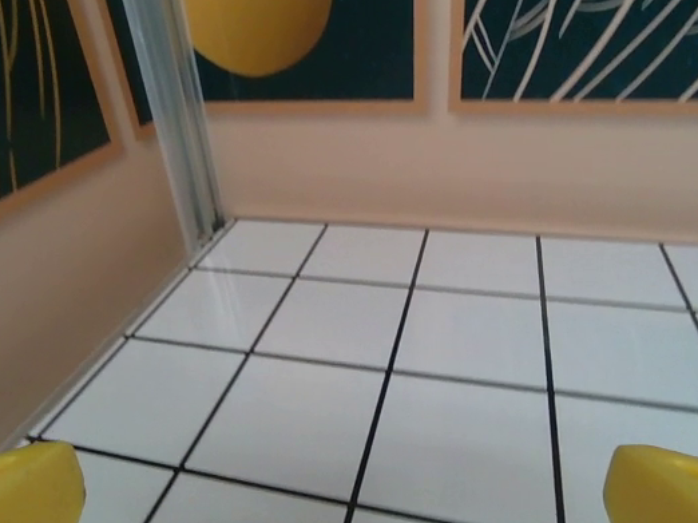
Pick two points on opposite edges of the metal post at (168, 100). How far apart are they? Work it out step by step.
Real size ≈ 5.2 cm
Edges: (150, 105), (200, 92)
Apparent size = √((200 − 150)² + (105 − 92)²) = 52 px
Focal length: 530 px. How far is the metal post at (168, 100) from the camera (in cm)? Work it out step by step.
Distance from the camera = focal length × real size ÷ apparent size = 530 × 5.2 ÷ 52 = 53.0 cm
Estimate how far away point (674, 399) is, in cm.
30.7
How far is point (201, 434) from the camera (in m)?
0.314
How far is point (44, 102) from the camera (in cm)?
39.6
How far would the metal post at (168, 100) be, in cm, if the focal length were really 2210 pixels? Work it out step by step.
Distance from the camera = focal length × real size ÷ apparent size = 2210 × 5.2 ÷ 52 = 221.0 cm
